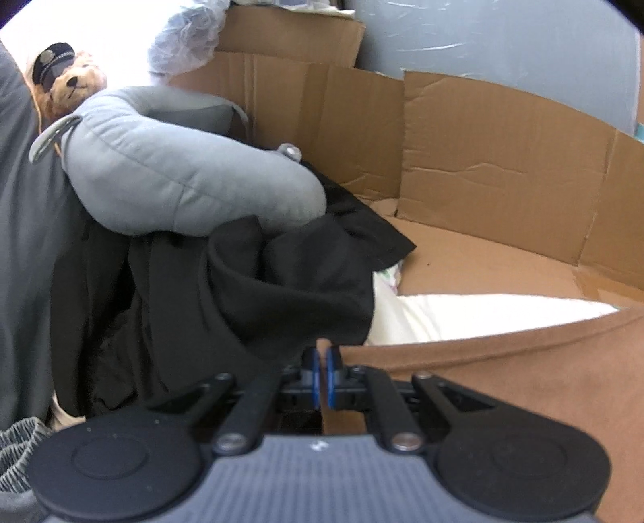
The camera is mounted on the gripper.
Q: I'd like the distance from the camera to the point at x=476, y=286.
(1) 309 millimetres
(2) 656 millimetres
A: 1
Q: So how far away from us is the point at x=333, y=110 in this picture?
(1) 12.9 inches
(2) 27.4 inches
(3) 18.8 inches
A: 1
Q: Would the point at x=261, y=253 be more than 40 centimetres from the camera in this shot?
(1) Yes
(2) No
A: 2
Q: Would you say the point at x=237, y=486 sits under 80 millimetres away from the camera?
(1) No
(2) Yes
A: 2
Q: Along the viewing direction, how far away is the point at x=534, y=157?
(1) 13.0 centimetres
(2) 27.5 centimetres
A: 2
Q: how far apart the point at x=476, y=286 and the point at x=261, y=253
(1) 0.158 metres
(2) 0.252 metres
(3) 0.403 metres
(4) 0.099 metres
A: 2
